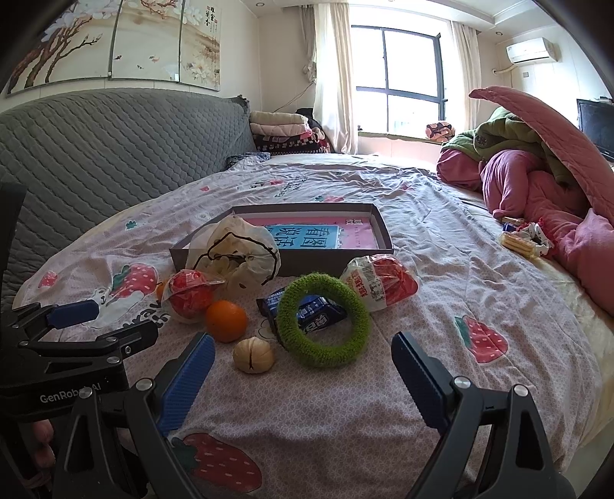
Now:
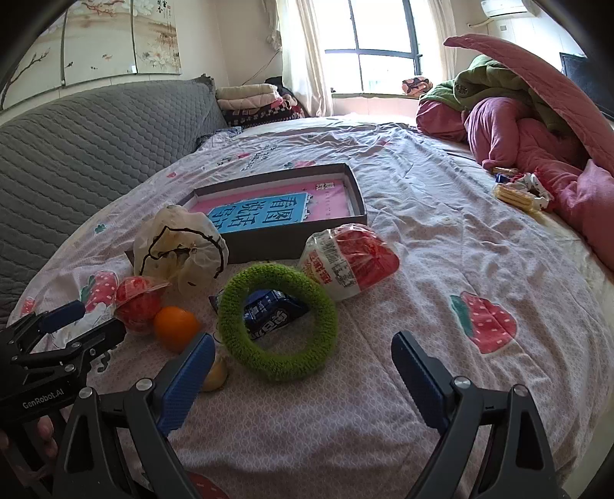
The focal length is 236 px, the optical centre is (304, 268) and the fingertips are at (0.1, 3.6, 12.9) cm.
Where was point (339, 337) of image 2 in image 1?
[368, 339]
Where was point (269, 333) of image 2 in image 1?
[311, 333]
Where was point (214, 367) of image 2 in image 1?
[265, 353]
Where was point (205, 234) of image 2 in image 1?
[265, 245]
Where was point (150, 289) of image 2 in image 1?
[209, 283]
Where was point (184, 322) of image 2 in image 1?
[237, 314]
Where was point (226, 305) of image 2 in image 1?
[288, 301]
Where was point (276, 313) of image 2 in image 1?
[319, 317]
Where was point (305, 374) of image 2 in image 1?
[342, 363]
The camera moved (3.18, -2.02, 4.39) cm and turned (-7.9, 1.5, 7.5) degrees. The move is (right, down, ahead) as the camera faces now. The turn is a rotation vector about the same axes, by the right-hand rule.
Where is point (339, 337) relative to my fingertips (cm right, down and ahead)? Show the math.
Match in image 1: (368, 339)
Lens distortion: too large to triangulate
Depth: about 15.9 cm
Right of the camera: about 2.4 cm
Down from the camera: about 4.8 cm
From the fingertips = (right, down, depth) - fingertips = (2.4, 4.8, 15.9) - (0.1, 3.6, 12.9) = (2.3, 1.2, 3.0) cm
Between the fingers? no
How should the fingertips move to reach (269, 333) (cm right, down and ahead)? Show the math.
Match in image 1: (311, 333)
Lens distortion: small
Without the rotation = (311, 333) rotated by (7.9, -1.5, -7.5) degrees = (311, 298)
Disparity in x = 311 - 269 = 42 px
Pixels from centre = 311 - 304 = 7 px
Depth = (focal length * move right - pixels from centre * move ahead) / disparity = (236 * 3.18 - 7 * 4.39) / 42 = (750.48 - 30.73) / 42 = 719.75 / 42 = 17.1 cm
Right of the camera: about -2.6 cm
Down from the camera: about 4.9 cm
From the fingertips = (right, down, depth) - fingertips = (-2.6, 4.9, 17.1) - (0.1, 3.6, 12.9) = (-2.7, 1.3, 4.2) cm
Between the fingers? no
